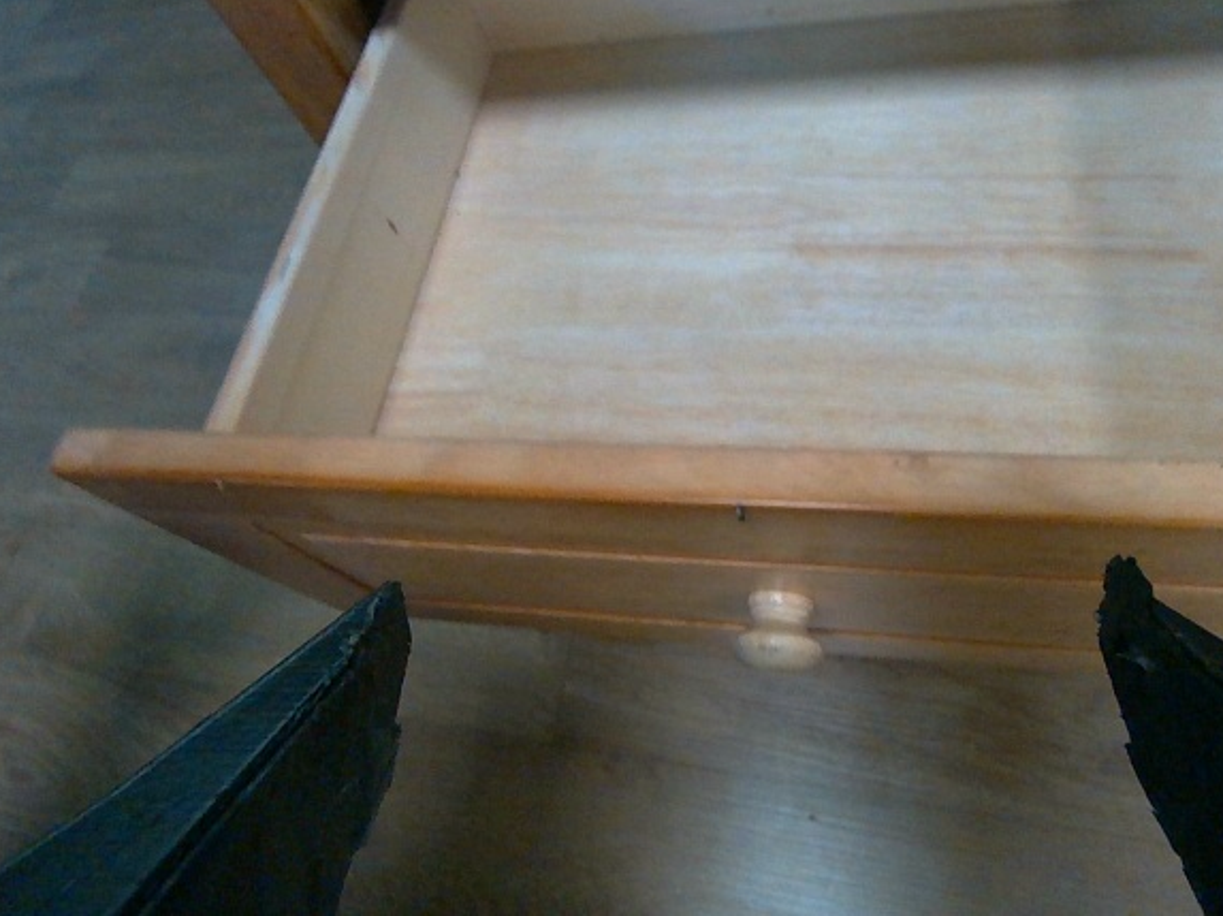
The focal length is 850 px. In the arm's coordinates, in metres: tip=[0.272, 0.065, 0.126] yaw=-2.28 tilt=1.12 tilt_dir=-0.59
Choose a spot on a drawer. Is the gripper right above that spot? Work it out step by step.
Drawer: at (690, 475)
Where the gripper would land: (866, 891)
Error right in the picture ≈ -0.019 m
Error up in the picture ≈ 0.054 m
Picture right, in the arm's axes = (cos(yaw), sin(yaw)) = (cos(-2.28), sin(-2.28)) = (-0.651, -0.759)
Picture up, in the arm's axes = (-sin(yaw), cos(yaw)) = (0.759, -0.651)
Move = error right × picture right + error up × picture up = -0.019 × (-0.651, -0.759) + 0.054 × (0.759, -0.651) = (0.053, -0.021) m
New position = tip + move = (0.272, 0.065) + (0.053, -0.021) = (0.325, 0.044) m
Distance to move = √(0.053² + (-0.021)²) = 0.057 m
Lined up (within 0.02 m)? 0.057 ≥ 0.02, so no
